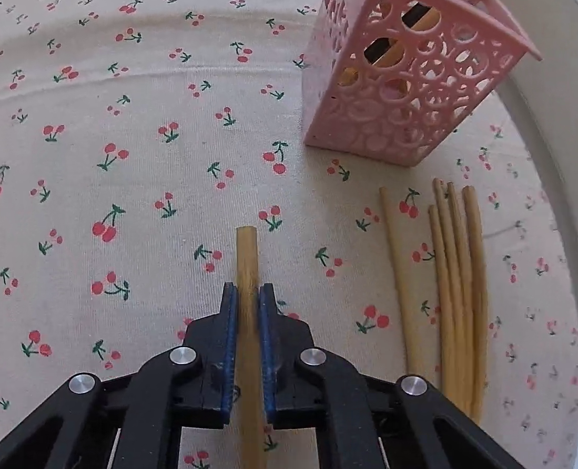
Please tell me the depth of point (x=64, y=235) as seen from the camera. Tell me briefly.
The camera is separated from point (x=64, y=235) by 12.2 centimetres.
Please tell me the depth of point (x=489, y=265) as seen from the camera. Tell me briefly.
The camera is separated from point (x=489, y=265) by 17.0 centimetres.
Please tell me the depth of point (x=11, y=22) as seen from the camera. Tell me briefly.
The camera is separated from point (x=11, y=22) by 14.1 centimetres.
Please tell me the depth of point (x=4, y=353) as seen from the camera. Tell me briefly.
The camera is separated from point (x=4, y=353) by 9.8 centimetres.
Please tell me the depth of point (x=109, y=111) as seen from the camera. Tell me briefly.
The camera is separated from point (x=109, y=111) by 14.4 centimetres.
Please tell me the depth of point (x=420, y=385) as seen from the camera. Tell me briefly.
The camera is separated from point (x=420, y=385) by 6.9 centimetres.
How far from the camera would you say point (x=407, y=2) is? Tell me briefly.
The distance from the camera to point (x=407, y=2) is 7.7 centimetres.
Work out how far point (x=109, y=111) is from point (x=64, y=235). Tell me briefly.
Measured point to point, point (x=109, y=111) and point (x=64, y=235) are 7.1 centimetres apart.
